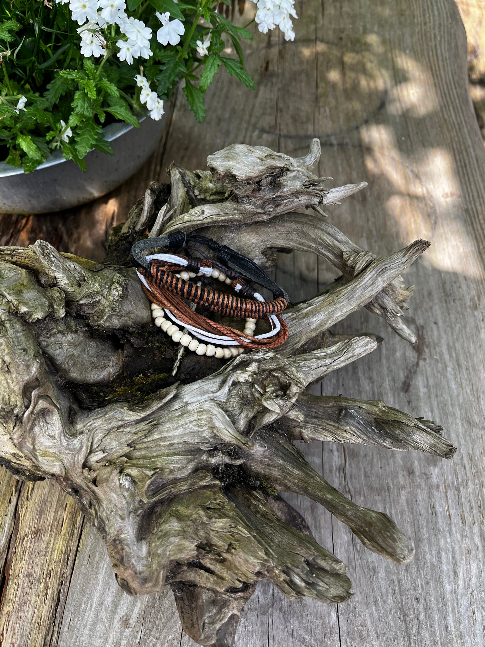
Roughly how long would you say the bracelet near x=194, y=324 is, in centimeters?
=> around 7.9 centimeters
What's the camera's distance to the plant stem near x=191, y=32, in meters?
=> About 0.296 meters from the camera.
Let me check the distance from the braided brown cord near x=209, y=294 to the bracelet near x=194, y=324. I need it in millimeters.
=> Roughly 15 millimeters.
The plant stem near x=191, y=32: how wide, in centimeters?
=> About 0.2 centimeters, judging by the image.
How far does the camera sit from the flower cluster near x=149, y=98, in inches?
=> Looks like 11.9 inches.
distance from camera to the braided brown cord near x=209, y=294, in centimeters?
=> I'd say 28.3 centimeters.
